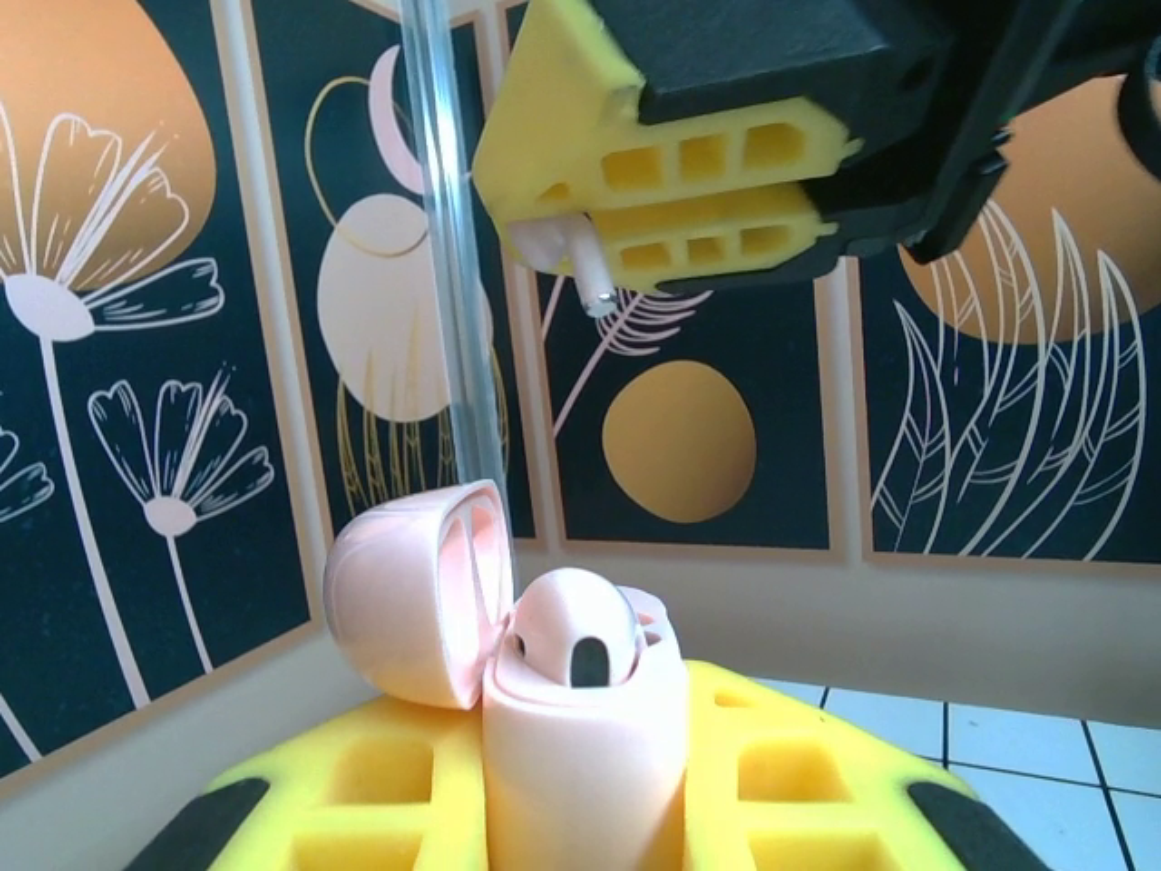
Edge to edge, the pale earbud at column 577, row 634 spans 1.4 cm.
The depth of the pale earbud at column 577, row 634 is 6.8 cm.
